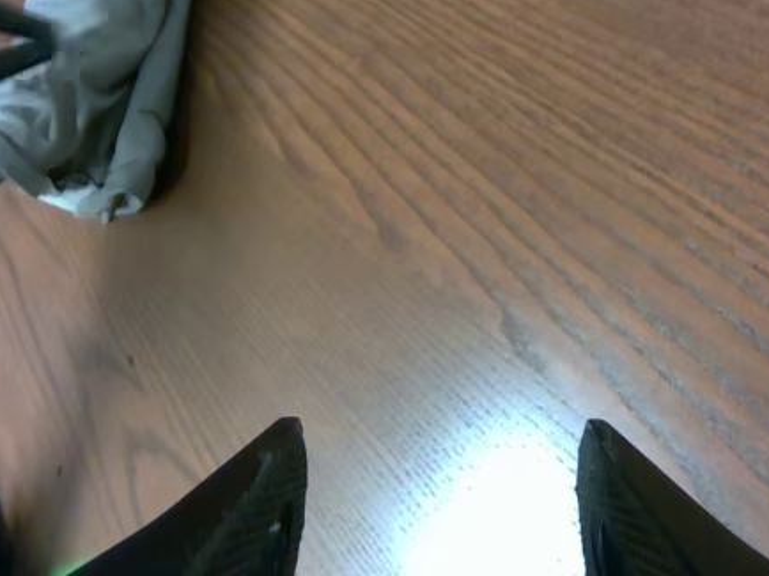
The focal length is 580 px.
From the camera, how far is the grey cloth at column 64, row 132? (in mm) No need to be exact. ~365 mm.
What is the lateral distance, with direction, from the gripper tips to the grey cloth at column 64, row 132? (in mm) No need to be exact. Left by 245 mm.
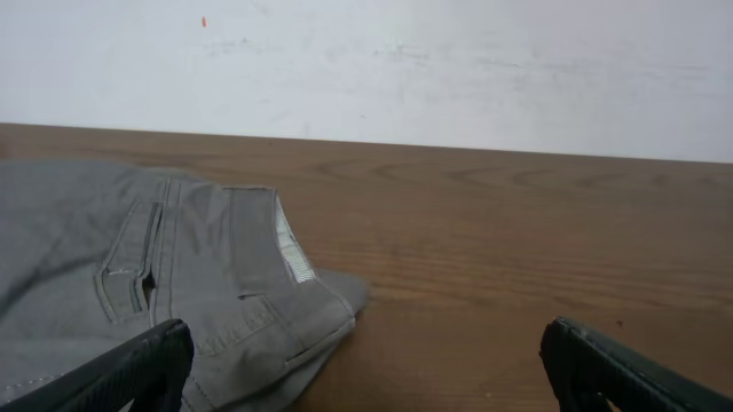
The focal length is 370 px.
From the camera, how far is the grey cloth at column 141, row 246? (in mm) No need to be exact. ~276 mm.
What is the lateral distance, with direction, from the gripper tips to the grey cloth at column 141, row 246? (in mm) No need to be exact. Left by 170 mm.
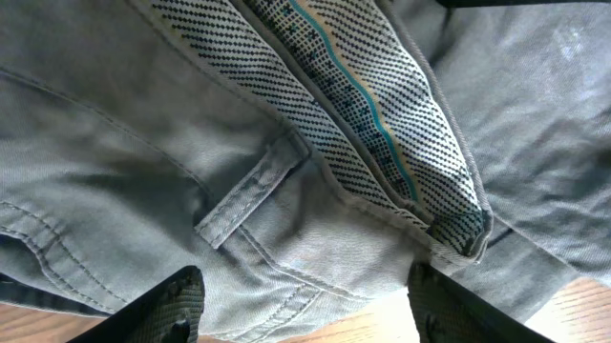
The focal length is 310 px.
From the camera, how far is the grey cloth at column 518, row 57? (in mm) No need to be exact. ~118 mm.
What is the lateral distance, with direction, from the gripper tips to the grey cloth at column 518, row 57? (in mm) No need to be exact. Right by 82 mm.
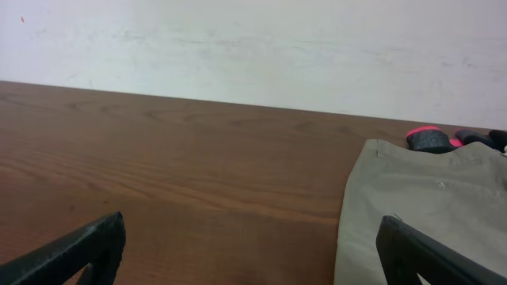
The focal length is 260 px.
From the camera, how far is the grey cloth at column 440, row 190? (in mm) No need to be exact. ~349 mm.
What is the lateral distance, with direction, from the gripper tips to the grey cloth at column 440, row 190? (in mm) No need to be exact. Right by 258 mm.
